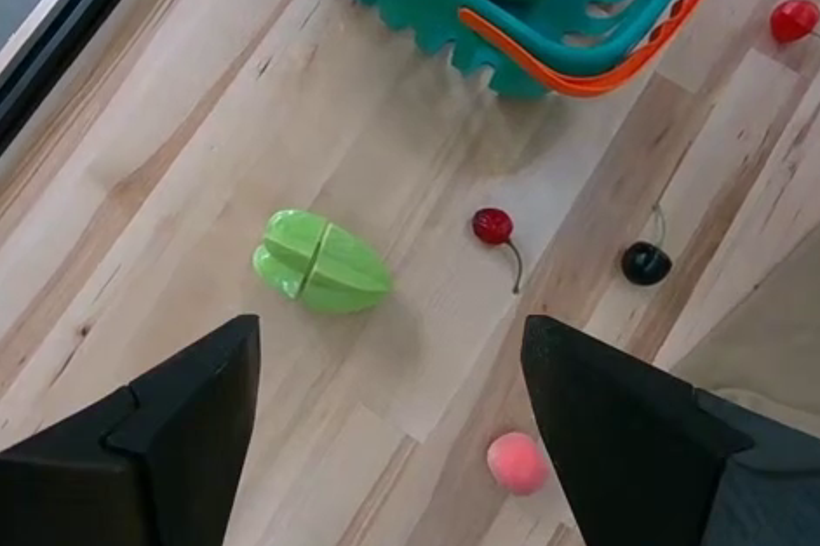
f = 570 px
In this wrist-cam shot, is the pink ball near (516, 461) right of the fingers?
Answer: Yes
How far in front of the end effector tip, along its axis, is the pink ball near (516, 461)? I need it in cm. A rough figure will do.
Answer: 15 cm
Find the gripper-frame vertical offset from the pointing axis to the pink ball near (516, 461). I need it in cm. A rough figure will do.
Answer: Down 16 cm
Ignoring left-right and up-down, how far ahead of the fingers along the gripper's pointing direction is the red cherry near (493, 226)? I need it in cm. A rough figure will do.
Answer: 22 cm
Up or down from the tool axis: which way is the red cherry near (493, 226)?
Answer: Down
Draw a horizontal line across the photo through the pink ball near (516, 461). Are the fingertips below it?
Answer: No
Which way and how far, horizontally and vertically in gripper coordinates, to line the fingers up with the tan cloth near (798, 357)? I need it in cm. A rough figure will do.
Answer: Right 25 cm; down 12 cm
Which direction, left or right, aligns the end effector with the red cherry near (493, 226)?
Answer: Right
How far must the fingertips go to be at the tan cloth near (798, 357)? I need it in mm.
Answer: 341 mm
